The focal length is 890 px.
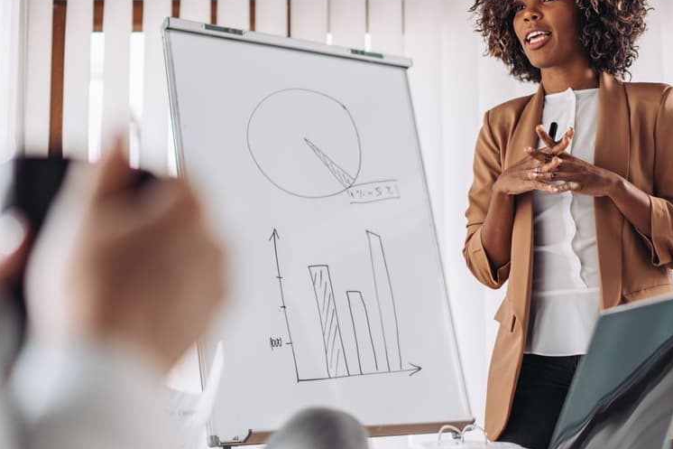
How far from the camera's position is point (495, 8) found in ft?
6.95

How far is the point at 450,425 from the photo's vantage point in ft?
5.88

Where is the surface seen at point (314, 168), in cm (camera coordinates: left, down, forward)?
(5, -13, 207)

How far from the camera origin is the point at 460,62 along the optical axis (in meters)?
3.14

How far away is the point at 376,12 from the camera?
125 inches

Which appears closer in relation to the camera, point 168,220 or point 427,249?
point 168,220

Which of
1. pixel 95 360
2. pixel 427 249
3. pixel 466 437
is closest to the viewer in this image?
pixel 95 360

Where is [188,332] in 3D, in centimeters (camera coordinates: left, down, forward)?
(5, 4, 31)

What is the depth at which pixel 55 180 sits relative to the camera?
58 centimetres

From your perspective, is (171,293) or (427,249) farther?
(427,249)

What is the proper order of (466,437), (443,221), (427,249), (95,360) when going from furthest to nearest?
(443,221) > (427,249) > (466,437) > (95,360)

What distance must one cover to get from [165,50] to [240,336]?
683mm

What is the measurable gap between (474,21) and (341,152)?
130 centimetres

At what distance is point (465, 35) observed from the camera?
3.16 m

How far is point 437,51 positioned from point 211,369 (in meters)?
1.78

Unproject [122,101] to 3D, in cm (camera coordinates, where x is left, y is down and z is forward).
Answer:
(72, -41, 304)

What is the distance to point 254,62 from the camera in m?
2.14

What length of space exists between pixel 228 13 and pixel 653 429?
8.53 ft

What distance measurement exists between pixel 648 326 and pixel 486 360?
2057 millimetres

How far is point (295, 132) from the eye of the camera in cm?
210

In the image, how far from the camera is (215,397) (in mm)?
1739

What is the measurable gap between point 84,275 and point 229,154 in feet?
5.72

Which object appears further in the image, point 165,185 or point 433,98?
point 433,98
